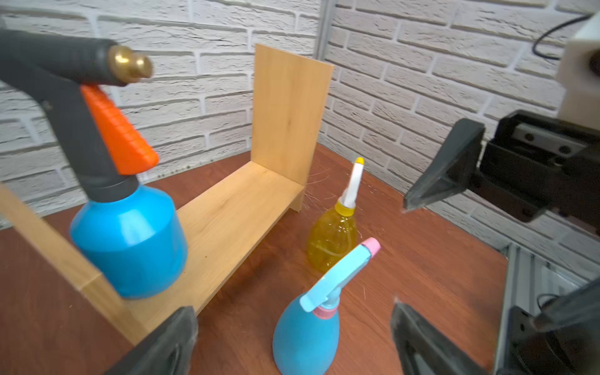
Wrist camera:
**Would at least one of these be false in the camera view: 'the pump sprayer at (129,240) is left of the gripper', 'the gripper is right of the pump sprayer at (129,240)'?**
no

**If a background remover erased everything farther away than the nearer of the pump sprayer at (129,240) and the yellow spray bottle at (331,240), would the pump sprayer at (129,240) be erased?**
no

**If a flashlight at the yellow spray bottle at (331,240) were aimed straight at the pump sprayer at (129,240), which way across the photo would its beam point, left or right?**
left

